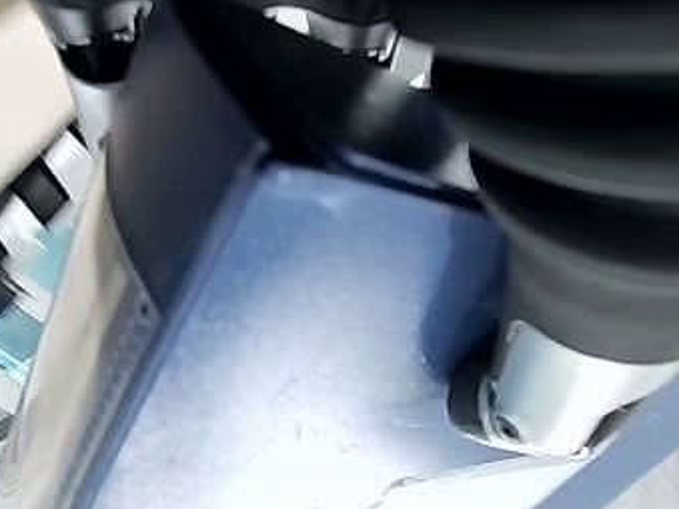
Query: 6 centimetres — is the spot at pixel (571, 381) closer than that to the camera? True or false?
Result: False.
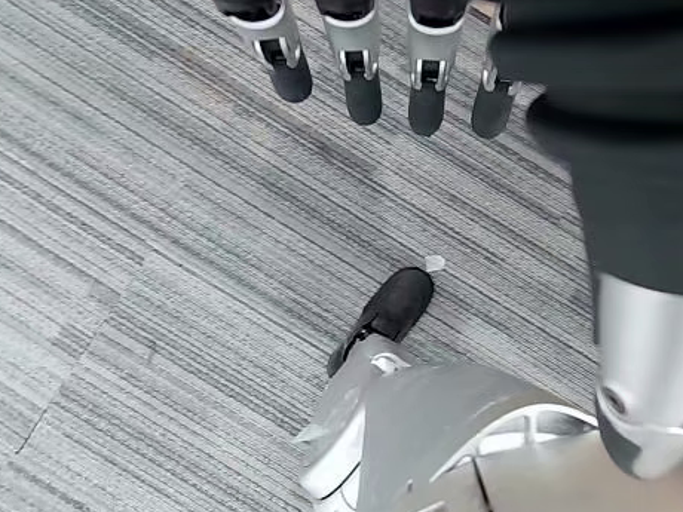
Query: 6 centimetres — is the spot at pixel (605, 404) closer than that to the camera? True or false?
Result: False.
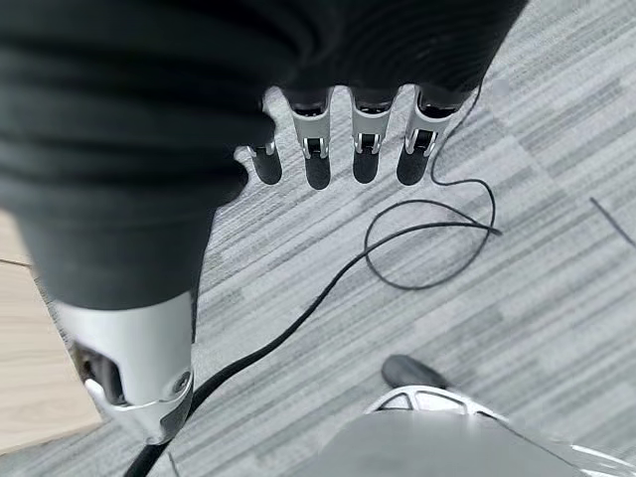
Query: 46 centimetres — is the spot at pixel (239, 297) closer than that to the camera? True or false?
Result: False.
